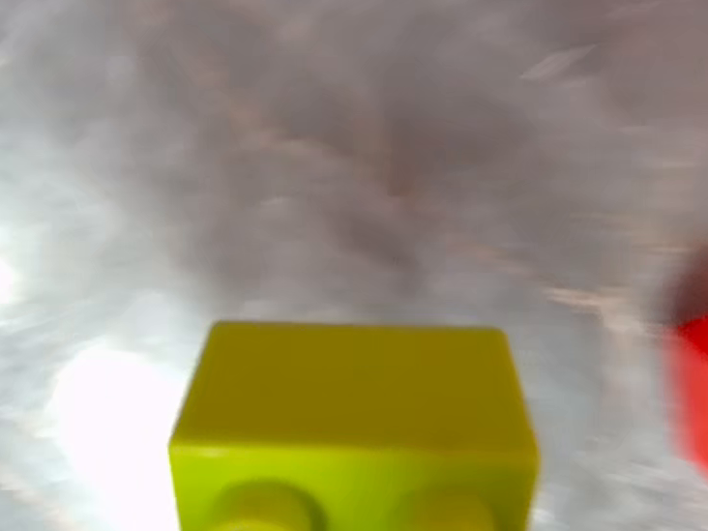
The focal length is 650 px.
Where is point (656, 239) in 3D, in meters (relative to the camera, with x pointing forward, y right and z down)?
(0.149, 0.068, -0.005)

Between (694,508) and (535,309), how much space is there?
2.86 inches

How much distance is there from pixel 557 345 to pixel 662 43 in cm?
6.4

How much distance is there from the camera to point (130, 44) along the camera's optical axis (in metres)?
0.122

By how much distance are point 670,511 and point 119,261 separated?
0.148 meters

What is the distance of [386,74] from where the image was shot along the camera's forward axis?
0.131 m

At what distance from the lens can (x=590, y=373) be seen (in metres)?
0.155

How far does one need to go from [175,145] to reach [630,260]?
0.334 feet

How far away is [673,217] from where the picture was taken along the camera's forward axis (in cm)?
14.8

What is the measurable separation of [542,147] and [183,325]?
0.273 ft

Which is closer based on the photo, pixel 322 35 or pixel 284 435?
pixel 284 435

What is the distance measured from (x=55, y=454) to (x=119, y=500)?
1.7cm

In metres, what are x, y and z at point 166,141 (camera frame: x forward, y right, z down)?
(0.127, -0.036, -0.022)

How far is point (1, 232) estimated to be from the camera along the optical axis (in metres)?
0.127

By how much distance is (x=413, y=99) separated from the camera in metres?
0.133

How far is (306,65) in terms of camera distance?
12.8cm

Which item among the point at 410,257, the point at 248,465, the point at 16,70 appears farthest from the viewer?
the point at 410,257

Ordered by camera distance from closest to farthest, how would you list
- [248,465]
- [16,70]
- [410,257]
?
[248,465] < [16,70] < [410,257]

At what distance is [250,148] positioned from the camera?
0.427 ft

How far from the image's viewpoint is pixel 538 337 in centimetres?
15.0

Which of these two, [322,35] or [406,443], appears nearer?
[406,443]

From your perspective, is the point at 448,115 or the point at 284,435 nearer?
the point at 284,435

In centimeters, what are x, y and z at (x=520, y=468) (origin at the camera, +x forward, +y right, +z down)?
(5.7, 1.5, 1.7)
